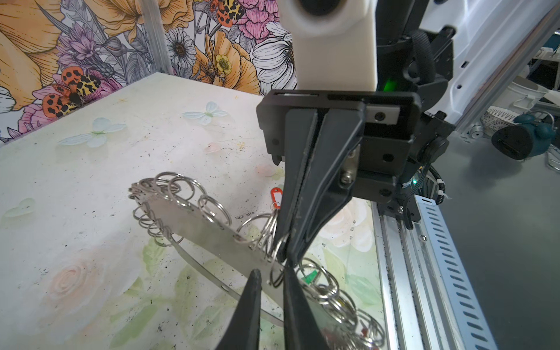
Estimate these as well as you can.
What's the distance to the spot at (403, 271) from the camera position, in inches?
11.4 in
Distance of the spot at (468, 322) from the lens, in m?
0.250 m
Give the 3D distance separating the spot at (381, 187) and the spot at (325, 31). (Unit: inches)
3.8 in
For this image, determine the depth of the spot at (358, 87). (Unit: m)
0.125 m
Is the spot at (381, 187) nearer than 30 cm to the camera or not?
yes
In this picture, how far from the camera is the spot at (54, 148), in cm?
38.8 cm
